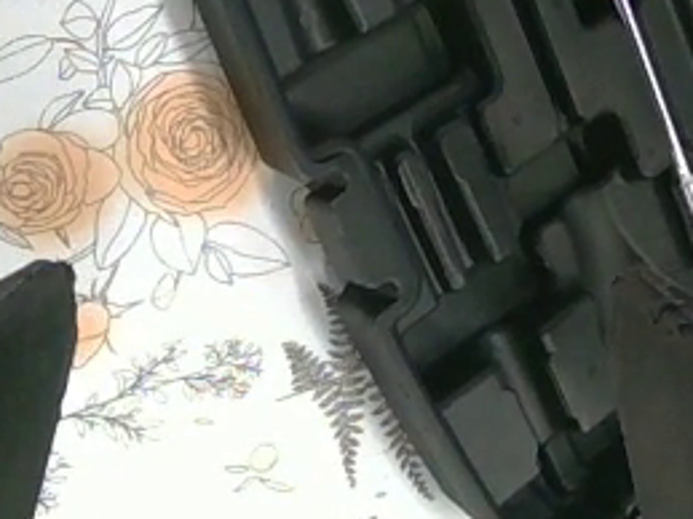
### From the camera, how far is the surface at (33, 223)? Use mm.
258 mm

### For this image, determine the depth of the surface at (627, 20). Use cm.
30.4 cm

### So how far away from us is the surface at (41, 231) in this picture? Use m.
0.259 m

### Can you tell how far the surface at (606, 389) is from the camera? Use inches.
12.4 in

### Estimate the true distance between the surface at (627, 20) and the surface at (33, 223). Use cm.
17.9 cm

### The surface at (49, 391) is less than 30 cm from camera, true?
Yep

